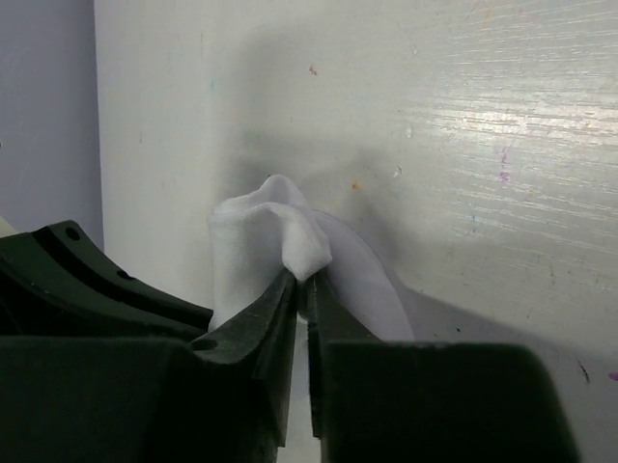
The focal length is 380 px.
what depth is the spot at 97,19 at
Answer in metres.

0.506 metres

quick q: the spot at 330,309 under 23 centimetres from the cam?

yes

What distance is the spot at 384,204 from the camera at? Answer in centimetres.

13.8 centimetres

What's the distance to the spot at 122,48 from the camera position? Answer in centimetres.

41.6 centimetres

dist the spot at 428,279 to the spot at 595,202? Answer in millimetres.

53 millimetres

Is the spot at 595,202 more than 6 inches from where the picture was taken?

no

